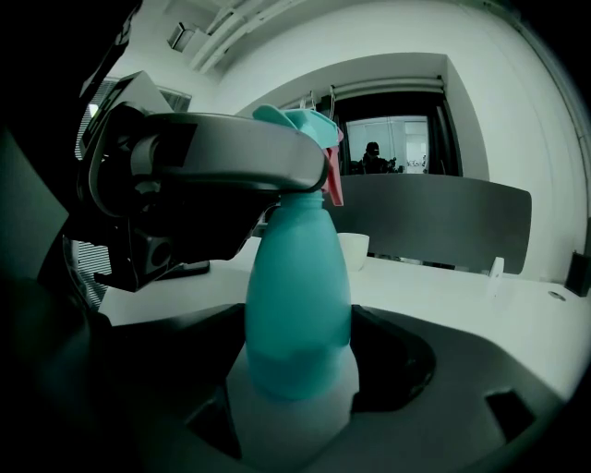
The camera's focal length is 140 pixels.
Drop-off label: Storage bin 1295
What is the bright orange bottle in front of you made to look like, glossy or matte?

The bottle in front of you isn't orange; it's teal.

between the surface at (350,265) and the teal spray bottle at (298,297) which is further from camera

The surface at (350,265) is the farther one.

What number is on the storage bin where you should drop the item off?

The storage bin number is 1295.

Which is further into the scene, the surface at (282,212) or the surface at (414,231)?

The surface at (414,231), I'd say.

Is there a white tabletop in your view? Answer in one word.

Yes

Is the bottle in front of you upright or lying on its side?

The bottle is upright.

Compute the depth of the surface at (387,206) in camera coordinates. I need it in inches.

13.6 inches from the camera.

